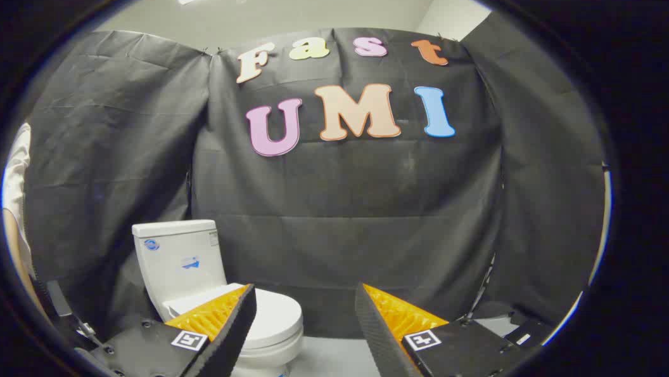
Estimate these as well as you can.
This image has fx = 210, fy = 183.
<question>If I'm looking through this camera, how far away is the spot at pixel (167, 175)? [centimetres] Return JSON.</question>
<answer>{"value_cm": 75.9}</answer>
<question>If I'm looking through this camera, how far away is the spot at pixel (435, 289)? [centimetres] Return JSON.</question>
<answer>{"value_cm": 74.9}</answer>
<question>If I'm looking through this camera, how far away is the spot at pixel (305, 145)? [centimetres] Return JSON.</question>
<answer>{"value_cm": 87.2}</answer>
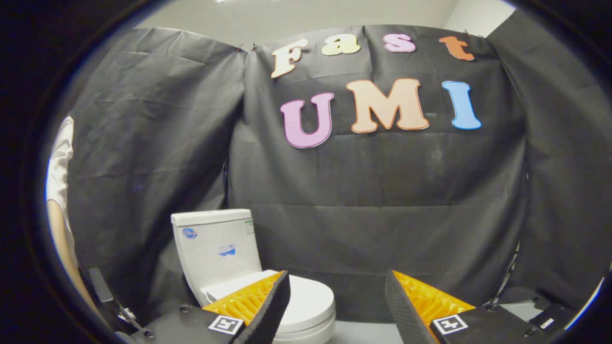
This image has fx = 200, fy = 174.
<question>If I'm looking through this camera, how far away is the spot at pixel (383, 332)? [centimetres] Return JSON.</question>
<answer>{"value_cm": 52.9}</answer>
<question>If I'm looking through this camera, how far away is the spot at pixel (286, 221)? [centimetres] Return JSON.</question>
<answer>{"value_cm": 93.2}</answer>
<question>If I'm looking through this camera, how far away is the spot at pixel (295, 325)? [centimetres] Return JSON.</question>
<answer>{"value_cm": 34.4}</answer>
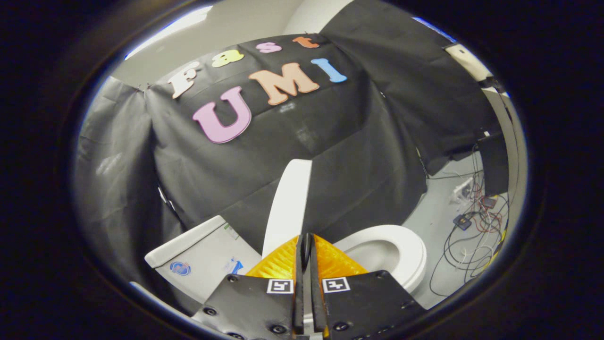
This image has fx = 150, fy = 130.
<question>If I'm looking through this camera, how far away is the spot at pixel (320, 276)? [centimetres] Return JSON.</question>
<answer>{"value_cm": 7.5}</answer>
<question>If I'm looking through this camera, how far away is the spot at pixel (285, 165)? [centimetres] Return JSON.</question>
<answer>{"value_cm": 69.5}</answer>
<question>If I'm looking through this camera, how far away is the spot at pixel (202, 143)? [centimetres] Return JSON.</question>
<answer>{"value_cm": 62.7}</answer>
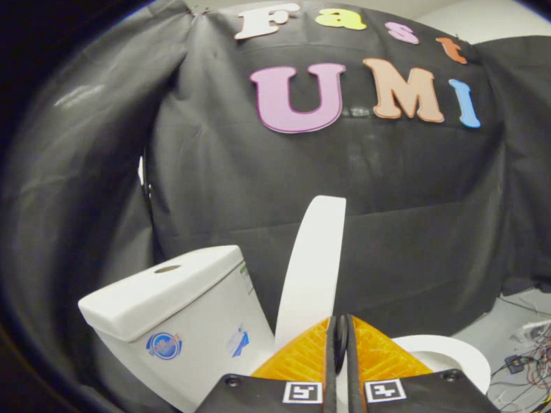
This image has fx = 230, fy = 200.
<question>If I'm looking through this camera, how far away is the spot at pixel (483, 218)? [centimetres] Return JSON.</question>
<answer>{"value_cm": 66.7}</answer>
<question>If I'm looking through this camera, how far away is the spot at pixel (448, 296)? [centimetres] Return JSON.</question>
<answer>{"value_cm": 65.4}</answer>
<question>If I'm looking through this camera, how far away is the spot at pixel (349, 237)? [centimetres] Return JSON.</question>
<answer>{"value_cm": 65.1}</answer>
